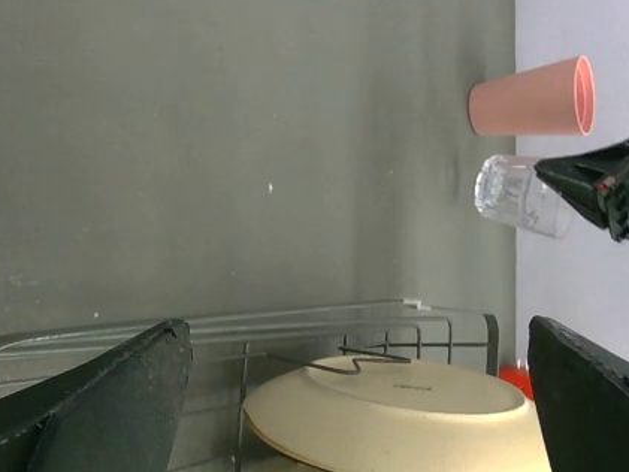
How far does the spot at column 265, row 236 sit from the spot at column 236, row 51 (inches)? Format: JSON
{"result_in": 5.0}

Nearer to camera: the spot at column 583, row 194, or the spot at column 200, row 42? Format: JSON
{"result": "spot at column 200, row 42"}

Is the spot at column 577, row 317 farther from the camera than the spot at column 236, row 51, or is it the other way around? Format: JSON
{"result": "spot at column 577, row 317"}

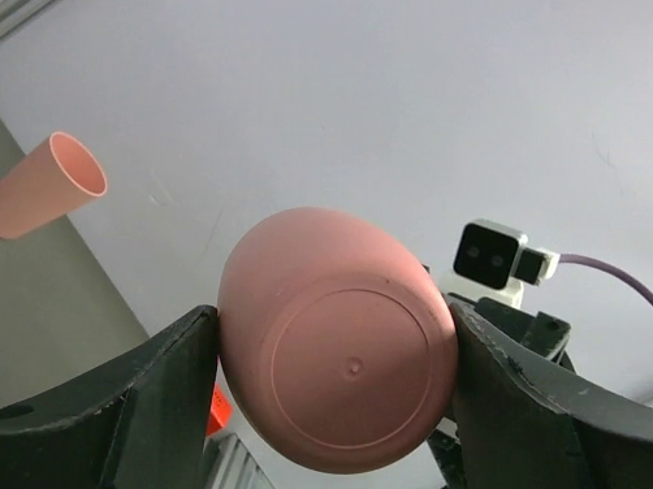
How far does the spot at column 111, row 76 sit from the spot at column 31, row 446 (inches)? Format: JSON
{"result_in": 31.2}

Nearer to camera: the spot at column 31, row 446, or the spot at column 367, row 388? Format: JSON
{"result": "spot at column 31, row 446"}

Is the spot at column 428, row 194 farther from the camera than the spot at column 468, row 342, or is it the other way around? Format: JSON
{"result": "spot at column 428, row 194"}

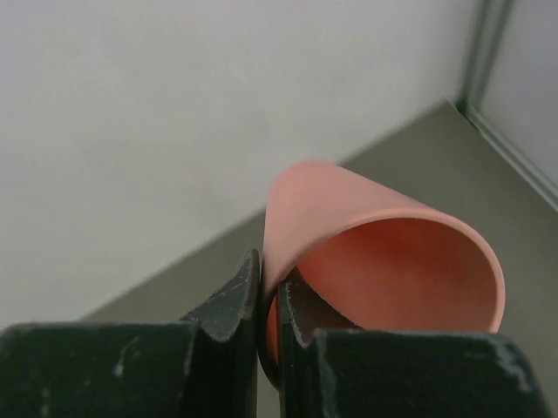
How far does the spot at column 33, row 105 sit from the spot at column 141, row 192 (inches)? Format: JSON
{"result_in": 6.5}

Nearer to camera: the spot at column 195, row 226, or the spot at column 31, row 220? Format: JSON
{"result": "spot at column 31, row 220"}

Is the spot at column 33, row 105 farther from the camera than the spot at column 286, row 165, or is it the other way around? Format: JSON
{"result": "spot at column 286, row 165"}

